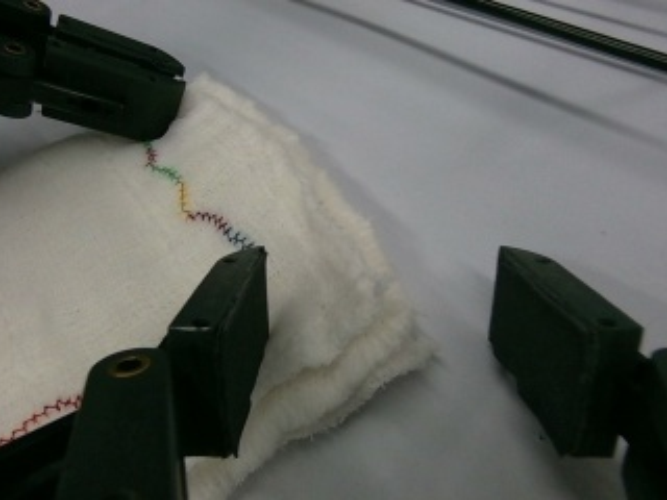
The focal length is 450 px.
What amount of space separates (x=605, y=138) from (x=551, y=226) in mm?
33

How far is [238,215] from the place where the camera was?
0.420 feet

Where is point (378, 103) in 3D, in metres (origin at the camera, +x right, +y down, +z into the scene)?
(0.015, -0.050, 0.154)

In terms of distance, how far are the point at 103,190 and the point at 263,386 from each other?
93 millimetres

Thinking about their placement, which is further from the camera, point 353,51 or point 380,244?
point 353,51

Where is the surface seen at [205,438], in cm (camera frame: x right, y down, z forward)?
(-1.9, 2.8, 6.8)

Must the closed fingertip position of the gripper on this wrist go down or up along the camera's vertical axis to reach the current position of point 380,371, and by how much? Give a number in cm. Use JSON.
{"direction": "down", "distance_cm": 2.1}

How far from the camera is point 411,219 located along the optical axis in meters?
0.13

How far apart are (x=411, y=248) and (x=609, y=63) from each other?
0.09 m

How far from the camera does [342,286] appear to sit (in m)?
0.10

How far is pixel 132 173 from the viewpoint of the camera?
0.482 ft

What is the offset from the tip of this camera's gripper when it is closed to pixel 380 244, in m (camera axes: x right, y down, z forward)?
(0.003, -0.008, 0.015)

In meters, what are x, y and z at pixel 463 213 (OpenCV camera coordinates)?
(0.036, -0.010, 0.125)

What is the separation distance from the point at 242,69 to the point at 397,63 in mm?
63

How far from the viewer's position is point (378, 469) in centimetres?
10.1

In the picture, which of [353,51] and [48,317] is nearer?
[48,317]

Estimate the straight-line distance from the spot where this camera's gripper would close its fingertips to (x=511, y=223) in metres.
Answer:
0.04

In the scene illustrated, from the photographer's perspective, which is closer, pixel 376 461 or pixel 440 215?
pixel 376 461

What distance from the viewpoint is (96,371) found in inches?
2.41

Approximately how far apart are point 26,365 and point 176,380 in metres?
0.08

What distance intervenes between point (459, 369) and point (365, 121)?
8.6 centimetres

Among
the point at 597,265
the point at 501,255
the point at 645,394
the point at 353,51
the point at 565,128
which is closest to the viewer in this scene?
the point at 645,394

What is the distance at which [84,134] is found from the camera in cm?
16.3

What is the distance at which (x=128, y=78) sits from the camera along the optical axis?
14.2 centimetres

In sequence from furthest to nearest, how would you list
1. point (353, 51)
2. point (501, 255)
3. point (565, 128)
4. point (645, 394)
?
point (353, 51), point (565, 128), point (501, 255), point (645, 394)

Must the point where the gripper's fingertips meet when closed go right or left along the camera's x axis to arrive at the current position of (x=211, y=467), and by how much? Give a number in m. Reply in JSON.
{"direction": "left", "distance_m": 0.034}

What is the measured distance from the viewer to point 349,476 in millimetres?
102
